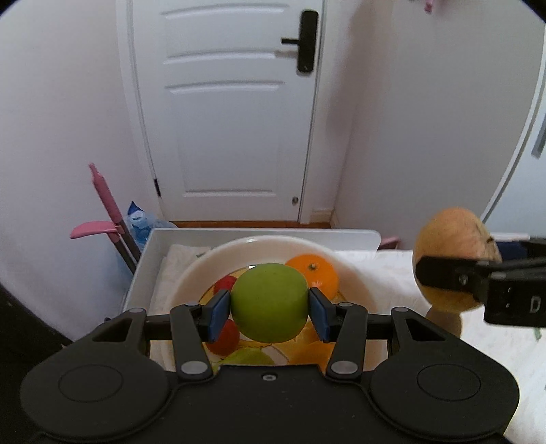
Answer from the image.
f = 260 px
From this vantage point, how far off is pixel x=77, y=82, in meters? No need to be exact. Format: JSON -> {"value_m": 0.52}
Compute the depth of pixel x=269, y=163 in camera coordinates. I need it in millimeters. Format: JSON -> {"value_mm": 1169}
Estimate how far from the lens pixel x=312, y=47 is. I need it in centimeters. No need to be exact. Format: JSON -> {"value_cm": 77}
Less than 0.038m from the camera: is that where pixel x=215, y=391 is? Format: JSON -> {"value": false}
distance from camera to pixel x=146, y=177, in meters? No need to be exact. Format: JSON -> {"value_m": 1.16}
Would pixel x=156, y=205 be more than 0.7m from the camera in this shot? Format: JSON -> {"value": true}
